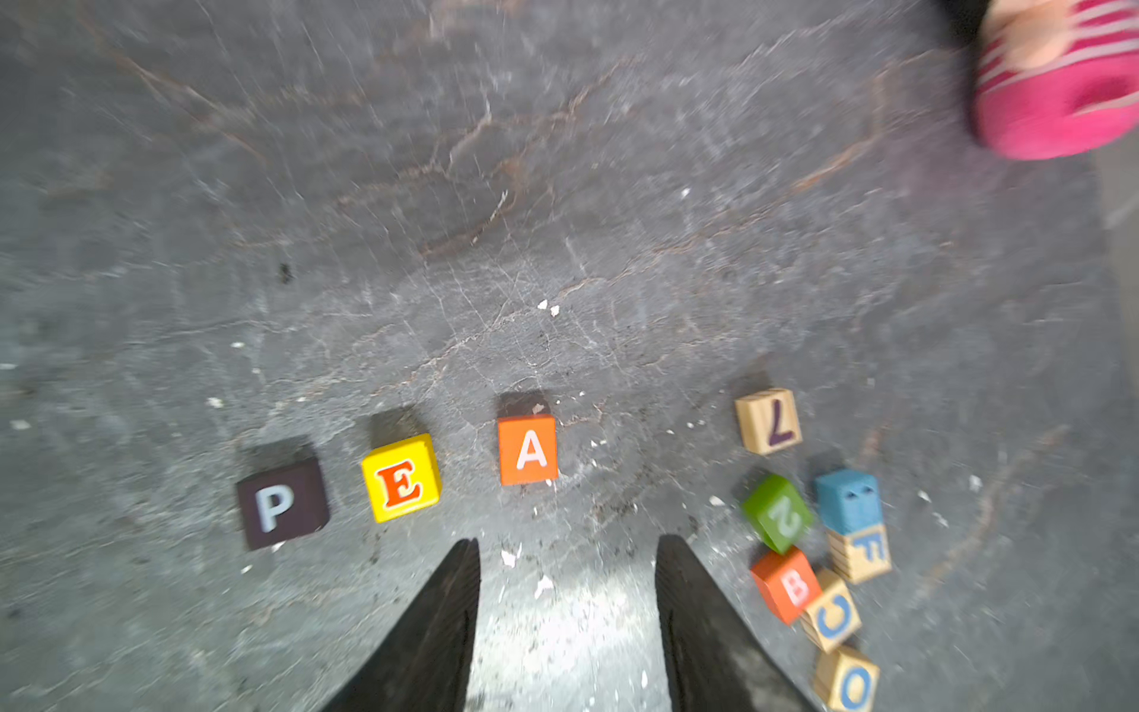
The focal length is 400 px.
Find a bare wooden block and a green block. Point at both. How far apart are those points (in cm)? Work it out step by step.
Bare wooden block: at (769, 419), depth: about 23.6 cm
Green block: at (780, 517), depth: about 23.4 cm
Offset in the image plane: about 5.4 cm
Depth offset = 23.6 - 23.4 = 0.2 cm
Straight-line distance = sqrt(offset in the image plane^2 + depth offset^2) = sqrt(5.4^2 + 0.2^2) = 5.4 cm
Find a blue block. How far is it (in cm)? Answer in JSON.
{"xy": [848, 488], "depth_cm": 24.1}
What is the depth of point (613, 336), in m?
0.232
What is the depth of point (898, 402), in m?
0.274
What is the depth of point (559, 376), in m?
0.224
